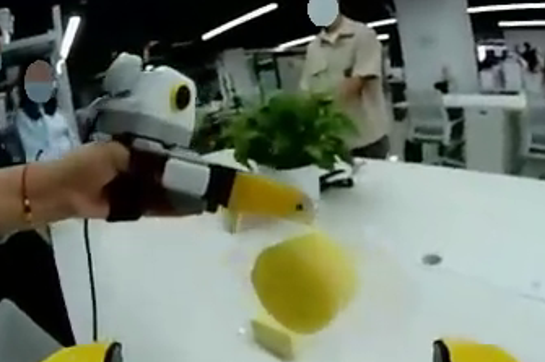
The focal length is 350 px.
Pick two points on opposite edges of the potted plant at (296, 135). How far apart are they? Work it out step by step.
Physical span ≈ 30.3 cm
Edges: (245, 110), (344, 160)
Span in pixels = √((344 - 245)² + (160 - 110)²) = 111 px
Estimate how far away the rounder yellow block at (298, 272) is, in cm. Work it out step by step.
Physical span ≈ 6.8 cm
Edges: (272, 247), (338, 312)
Span in pixels = √((338 - 272)² + (312 - 247)²) = 93 px
Depth = focal length · physical span / span in pixels = 350 · 6.8 / 93 = 25.6 cm
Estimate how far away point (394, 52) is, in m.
5.412
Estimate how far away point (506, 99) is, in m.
2.833
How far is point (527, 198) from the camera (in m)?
0.749
